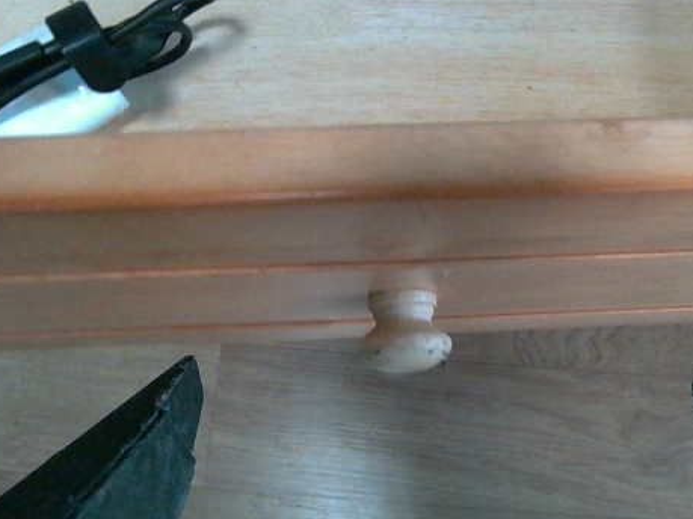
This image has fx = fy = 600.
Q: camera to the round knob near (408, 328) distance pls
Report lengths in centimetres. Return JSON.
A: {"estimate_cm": 15.5}
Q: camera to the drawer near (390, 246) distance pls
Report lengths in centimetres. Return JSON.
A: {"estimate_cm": 12.5}
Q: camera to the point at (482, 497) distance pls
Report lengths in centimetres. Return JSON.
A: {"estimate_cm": 45.5}
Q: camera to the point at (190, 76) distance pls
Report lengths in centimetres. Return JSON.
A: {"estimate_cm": 23.3}
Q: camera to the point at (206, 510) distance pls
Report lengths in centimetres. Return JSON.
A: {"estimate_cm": 46.9}
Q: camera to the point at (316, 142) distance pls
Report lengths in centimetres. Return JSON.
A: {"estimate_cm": 10.2}
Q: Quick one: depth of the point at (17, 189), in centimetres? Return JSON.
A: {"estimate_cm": 10.3}
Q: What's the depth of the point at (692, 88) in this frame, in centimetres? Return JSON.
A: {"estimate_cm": 21.8}
